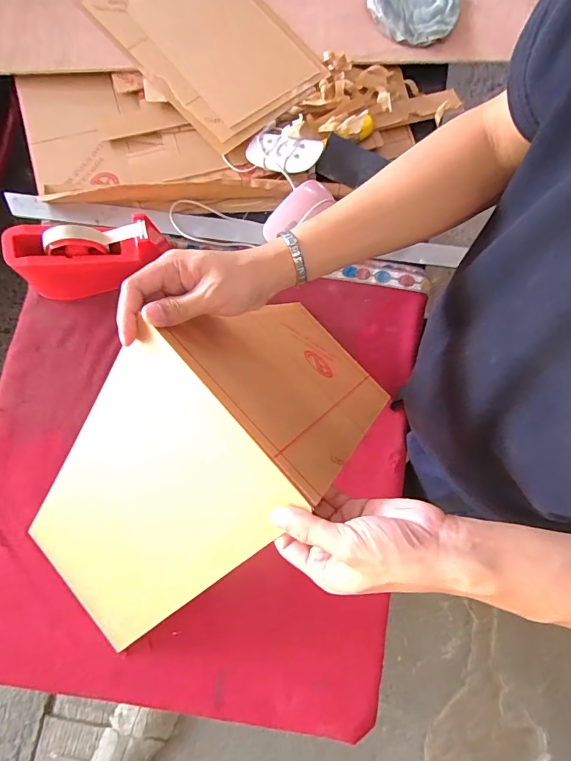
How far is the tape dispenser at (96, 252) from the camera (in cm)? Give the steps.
Edges: (4, 262), (171, 247)
Real size ≈ 23.7 cm
Apparent size = √((171 − 4)² + (262 − 247)²) = 168 px
Focal length ≈ 410 px
Distance = focal length × real size / apparent size = 410 × 23.7 / 168 = 57.8 cm
